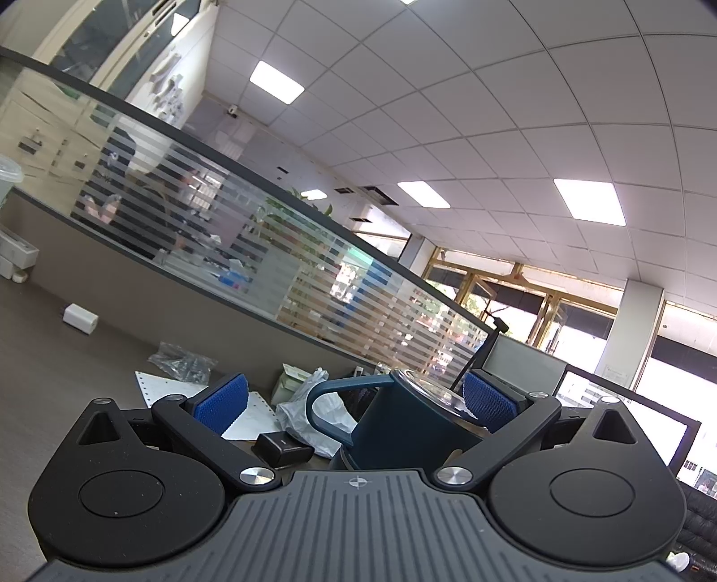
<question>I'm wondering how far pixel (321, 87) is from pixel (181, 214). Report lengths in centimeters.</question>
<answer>Somewhere around 291.4 cm.</answer>
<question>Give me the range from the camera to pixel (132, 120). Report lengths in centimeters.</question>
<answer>Somewhere near 40.0 cm.</answer>
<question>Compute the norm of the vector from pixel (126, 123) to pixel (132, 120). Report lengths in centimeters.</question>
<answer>That's roughly 1.3 cm.</answer>
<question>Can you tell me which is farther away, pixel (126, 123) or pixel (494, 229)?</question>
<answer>Pixel (494, 229) is deeper.</answer>
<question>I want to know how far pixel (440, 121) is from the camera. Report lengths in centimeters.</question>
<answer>Roughly 245.2 cm.</answer>
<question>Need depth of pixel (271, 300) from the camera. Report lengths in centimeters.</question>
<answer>It's roughly 59.6 cm from the lens.</answer>
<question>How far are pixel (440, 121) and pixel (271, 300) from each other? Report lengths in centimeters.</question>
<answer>252.0 cm</answer>
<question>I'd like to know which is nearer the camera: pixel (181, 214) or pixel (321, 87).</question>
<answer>Pixel (181, 214) sits closer.</answer>
